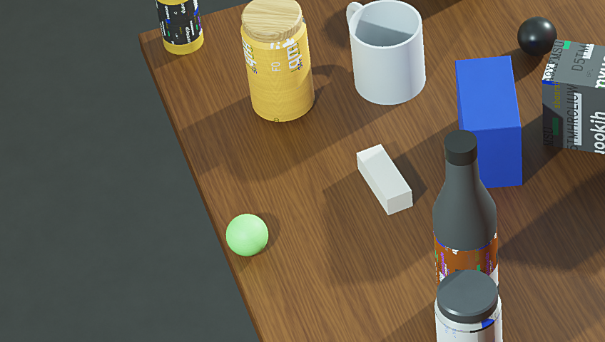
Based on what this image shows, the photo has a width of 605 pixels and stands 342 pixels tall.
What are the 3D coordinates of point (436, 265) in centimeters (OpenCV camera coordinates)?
(12.8, 9.1, 197.5)

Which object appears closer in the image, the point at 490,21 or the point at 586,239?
the point at 586,239

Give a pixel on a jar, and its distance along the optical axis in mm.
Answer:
[277,59], 2156 mm

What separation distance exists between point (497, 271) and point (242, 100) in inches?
16.44

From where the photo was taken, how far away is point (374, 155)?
214.9 centimetres

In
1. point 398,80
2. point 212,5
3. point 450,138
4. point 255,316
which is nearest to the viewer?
point 450,138

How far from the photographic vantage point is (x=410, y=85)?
87.48 inches

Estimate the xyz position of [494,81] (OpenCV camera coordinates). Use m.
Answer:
(0.197, -0.092, 2.118)

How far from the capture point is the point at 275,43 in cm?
214.5

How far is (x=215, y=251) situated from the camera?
296.1 centimetres

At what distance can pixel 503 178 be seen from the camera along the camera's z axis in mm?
2123

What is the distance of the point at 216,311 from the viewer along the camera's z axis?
2.882 metres

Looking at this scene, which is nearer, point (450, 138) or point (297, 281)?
point (450, 138)

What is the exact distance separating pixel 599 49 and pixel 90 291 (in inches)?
41.42

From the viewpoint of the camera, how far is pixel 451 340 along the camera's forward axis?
1916 millimetres

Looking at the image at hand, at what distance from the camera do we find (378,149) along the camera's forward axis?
7.069ft

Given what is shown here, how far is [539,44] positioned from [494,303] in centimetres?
43.5

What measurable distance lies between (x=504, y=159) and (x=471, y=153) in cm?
25.4

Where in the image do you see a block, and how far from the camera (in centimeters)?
[384,179], 212.3 centimeters
